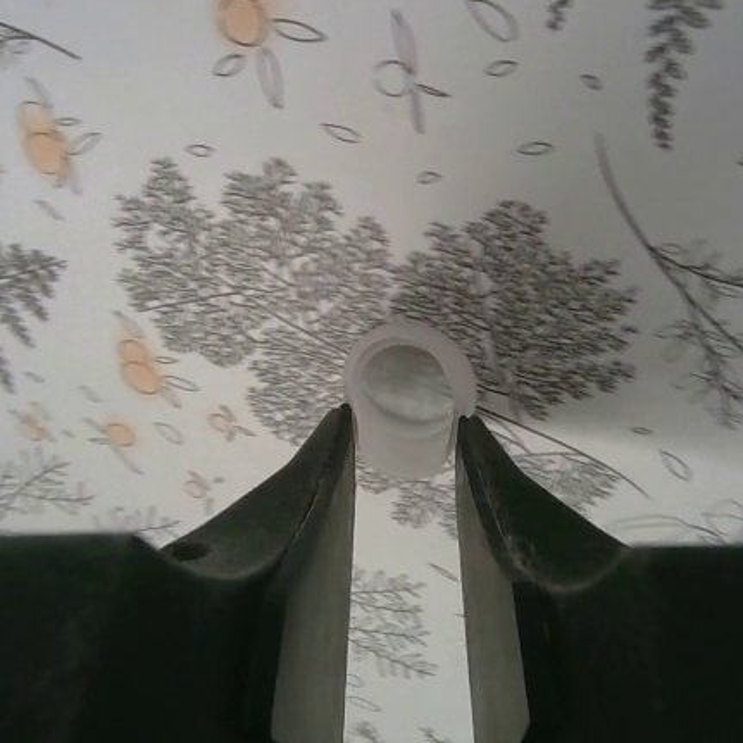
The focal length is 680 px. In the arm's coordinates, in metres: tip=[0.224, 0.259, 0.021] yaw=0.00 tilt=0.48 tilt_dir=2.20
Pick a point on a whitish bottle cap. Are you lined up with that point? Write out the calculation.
Whitish bottle cap: at (409, 387)
Going straight down, the gripper lands at: (422, 404)
Error right in the image ≈ -0.003 m
Error up in the image ≈ 0.004 m
Image right, in the arm's axes = (cos(yaw), sin(yaw)) = (cos(0.00), sin(0.00)) = (1.000, 0.000)
Image up, in the arm's axes = (-sin(yaw), cos(yaw)) = (0.000, 1.000)
Move = error right × image right + error up × image up = -0.003 × (1.000, 0.000) + 0.004 × (0.000, 1.000) = (-0.003, 0.004) m
New position = tip + move = (0.224, 0.259) + (-0.003, 0.004) = (0.221, 0.263) m
Length of the move = √((-0.003)² + 0.004²) = 0.005 m
Lined up (within 0.02 m)? 0.005 < 0.02, so yes
